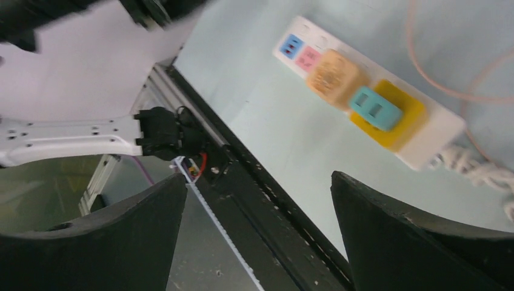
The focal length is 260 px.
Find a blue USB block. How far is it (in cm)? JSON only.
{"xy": [377, 110], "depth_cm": 24.8}
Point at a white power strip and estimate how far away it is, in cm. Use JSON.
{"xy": [443, 127], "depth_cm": 30.3}
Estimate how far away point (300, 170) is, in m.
0.435
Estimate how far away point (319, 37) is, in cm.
40.9
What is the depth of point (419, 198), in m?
0.332
